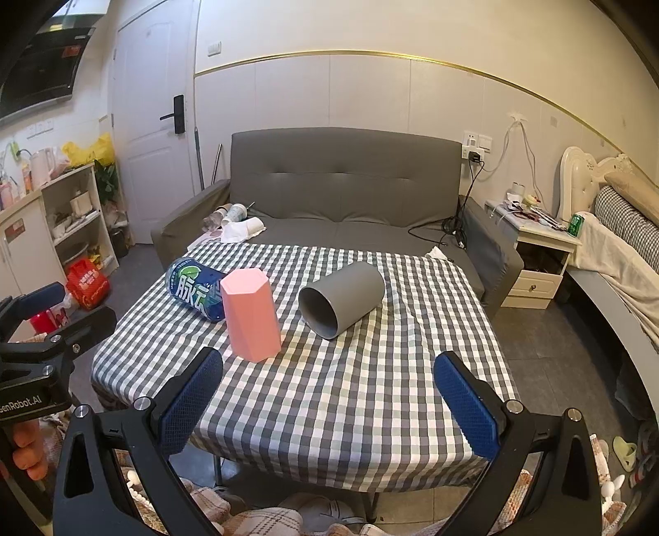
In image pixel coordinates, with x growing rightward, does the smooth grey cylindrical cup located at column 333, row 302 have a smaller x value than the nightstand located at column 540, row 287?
yes
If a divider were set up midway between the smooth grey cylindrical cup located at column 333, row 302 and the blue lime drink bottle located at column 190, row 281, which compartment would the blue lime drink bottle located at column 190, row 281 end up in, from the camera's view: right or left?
left
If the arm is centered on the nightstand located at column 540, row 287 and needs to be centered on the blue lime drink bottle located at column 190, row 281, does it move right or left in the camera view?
left
